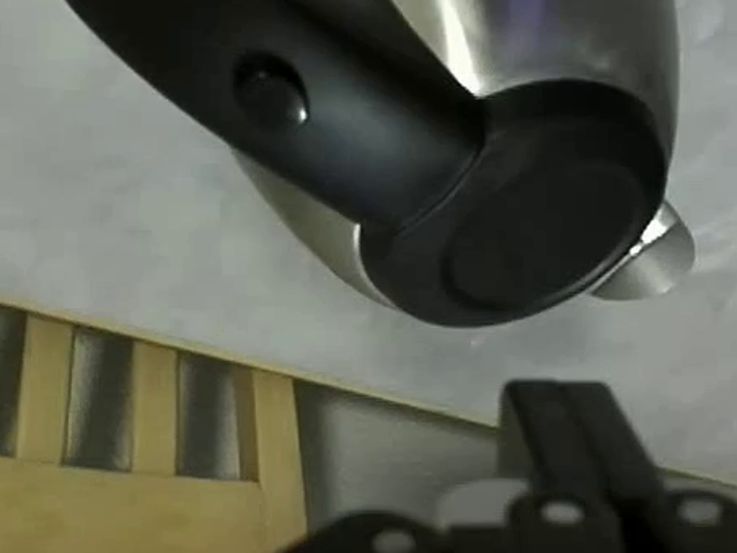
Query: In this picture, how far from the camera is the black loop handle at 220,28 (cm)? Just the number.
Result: 25.9
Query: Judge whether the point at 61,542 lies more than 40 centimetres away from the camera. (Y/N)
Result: Y
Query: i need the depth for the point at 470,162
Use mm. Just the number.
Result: 286
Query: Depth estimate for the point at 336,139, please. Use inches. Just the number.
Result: 10.7
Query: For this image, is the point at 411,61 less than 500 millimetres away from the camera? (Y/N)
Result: Y
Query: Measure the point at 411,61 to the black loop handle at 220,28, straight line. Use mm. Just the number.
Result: 46
